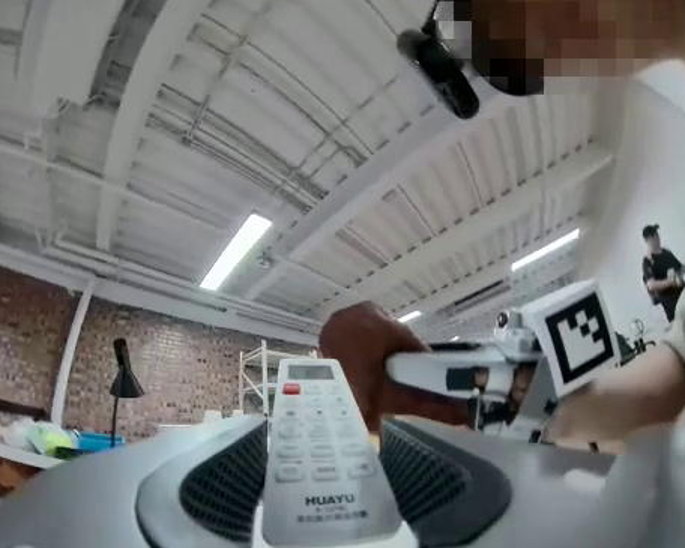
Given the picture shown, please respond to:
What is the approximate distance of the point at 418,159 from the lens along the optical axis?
186.2cm

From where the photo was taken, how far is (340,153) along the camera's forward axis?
79.84 inches

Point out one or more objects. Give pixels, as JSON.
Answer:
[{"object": "remote", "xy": [316, 445]}]

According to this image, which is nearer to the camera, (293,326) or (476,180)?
(476,180)

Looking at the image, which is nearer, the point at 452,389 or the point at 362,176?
the point at 452,389

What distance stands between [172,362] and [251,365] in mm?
1155

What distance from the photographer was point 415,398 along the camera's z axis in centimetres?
17.1

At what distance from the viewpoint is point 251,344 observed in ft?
10.542

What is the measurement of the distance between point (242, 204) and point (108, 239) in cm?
150.7

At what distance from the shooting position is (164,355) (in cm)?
213.8

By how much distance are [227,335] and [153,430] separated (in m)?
1.610

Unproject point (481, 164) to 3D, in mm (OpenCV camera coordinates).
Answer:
(1562, -1254, 2316)

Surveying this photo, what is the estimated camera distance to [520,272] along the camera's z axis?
4.353 meters

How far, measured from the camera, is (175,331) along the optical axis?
2404mm

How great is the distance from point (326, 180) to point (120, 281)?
9.133 feet

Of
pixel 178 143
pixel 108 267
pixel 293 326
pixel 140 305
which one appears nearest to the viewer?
pixel 178 143

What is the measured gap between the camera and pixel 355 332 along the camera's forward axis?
20.8cm

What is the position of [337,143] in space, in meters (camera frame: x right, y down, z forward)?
(-0.028, -1.172, 1.936)
